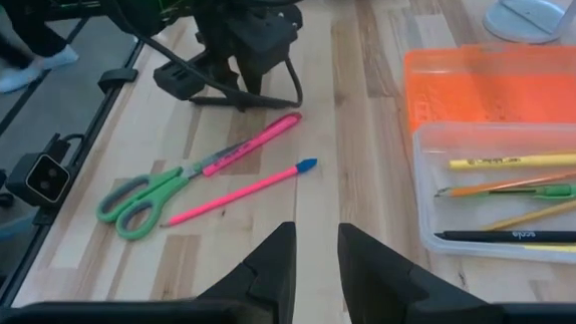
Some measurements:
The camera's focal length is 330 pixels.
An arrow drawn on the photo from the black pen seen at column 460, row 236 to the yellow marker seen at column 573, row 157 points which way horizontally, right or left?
Right.
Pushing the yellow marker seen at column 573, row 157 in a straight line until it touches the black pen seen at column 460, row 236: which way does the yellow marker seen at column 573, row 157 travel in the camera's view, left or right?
Left.
